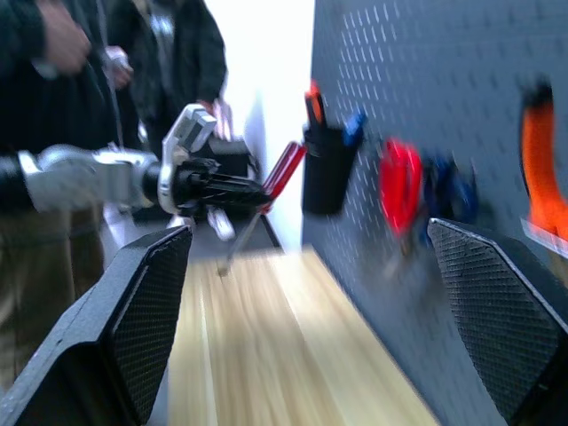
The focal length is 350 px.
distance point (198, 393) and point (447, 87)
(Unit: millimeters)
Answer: Approximately 426 mm.
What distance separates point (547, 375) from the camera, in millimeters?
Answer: Somewhere near 62 mm.
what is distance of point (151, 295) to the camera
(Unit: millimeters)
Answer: Point (151, 295) sits about 73 mm away.
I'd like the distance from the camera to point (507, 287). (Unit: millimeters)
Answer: Its depth is about 70 mm.
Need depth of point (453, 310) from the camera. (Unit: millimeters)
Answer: About 94 mm.
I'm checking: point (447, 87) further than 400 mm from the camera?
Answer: No.
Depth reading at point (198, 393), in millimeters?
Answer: Roughly 410 mm.
